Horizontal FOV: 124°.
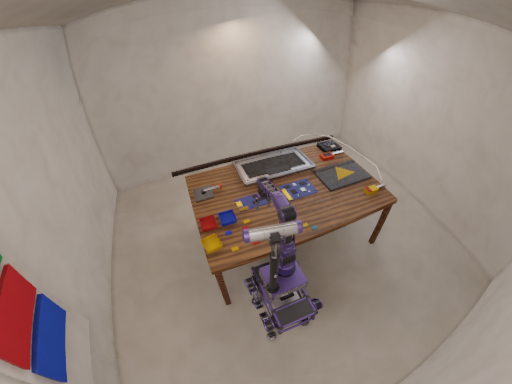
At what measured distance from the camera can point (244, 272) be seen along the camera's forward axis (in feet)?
8.307

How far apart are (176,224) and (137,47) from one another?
8.267 ft

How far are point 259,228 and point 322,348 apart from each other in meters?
1.591

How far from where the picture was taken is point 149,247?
280.0cm

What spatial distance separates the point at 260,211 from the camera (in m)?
2.169

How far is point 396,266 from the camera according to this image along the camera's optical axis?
95.60 inches

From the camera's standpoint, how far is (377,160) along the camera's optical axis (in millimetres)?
3953

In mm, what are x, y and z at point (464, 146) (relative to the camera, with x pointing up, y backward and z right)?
(595, -2198, 2728)

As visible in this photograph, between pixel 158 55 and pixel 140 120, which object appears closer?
pixel 158 55

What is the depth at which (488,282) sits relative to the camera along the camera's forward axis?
1.953 meters

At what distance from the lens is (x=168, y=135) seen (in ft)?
11.439

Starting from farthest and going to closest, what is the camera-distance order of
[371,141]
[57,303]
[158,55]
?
1. [371,141]
2. [158,55]
3. [57,303]

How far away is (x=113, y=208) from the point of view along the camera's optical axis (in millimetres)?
3289

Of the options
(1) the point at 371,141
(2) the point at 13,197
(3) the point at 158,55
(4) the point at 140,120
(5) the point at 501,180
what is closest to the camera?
(2) the point at 13,197

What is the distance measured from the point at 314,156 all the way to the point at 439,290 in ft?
7.692

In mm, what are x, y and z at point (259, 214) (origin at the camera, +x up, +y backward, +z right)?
(-205, -2140, 32)

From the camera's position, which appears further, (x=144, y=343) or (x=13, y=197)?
(x=144, y=343)

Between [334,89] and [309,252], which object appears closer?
[309,252]

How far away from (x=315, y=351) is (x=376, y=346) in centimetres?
62.8

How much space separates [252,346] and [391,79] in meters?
4.079

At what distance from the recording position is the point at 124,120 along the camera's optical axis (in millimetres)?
3040

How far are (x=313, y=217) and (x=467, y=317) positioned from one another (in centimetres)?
229.9

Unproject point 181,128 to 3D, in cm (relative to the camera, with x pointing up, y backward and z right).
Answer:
(100.0, -350.3, -117.4)
